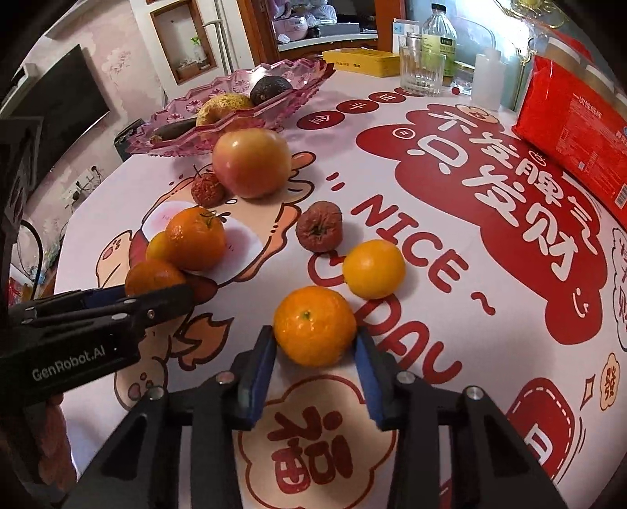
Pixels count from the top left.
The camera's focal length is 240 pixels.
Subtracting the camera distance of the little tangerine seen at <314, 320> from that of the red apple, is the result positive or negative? Positive
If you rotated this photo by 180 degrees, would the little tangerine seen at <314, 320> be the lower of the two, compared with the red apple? No
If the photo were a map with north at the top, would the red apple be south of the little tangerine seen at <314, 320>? No
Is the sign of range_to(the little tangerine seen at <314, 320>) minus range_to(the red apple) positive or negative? Negative
